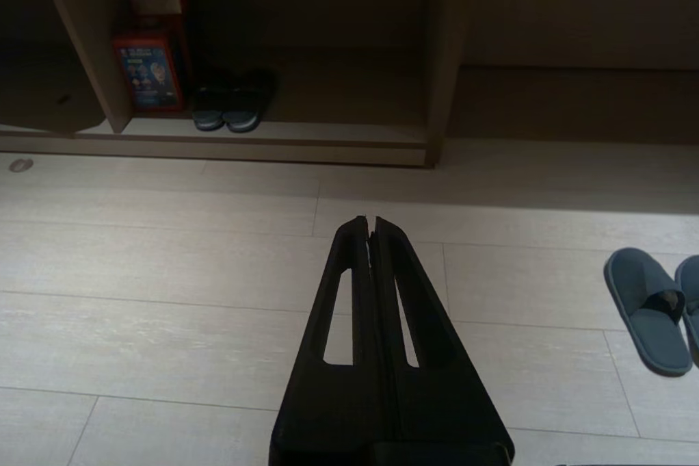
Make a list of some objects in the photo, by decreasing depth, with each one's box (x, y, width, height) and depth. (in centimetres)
1. red box: [113, 29, 72, 83], 109.9 cm
2. gray slipper: [604, 248, 88, 127], 83.6 cm

